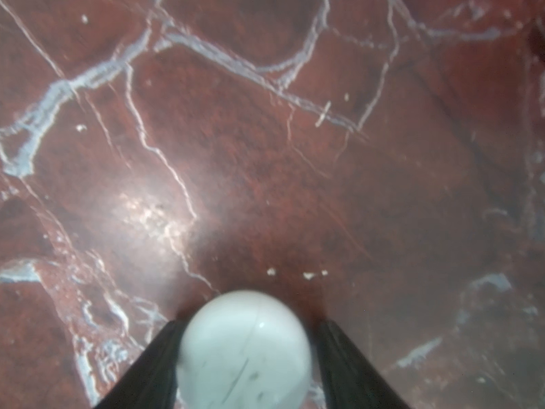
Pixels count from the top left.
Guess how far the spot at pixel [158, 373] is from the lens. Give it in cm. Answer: The depth is 6.8 cm.
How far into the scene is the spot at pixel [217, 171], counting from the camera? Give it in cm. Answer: Depth: 8.7 cm.
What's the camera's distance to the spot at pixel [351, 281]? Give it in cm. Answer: 9.9 cm.
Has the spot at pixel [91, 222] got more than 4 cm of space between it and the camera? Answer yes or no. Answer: Yes
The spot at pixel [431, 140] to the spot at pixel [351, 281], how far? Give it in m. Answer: approx 0.059 m
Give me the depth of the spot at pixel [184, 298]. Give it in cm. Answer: That's 9.3 cm.
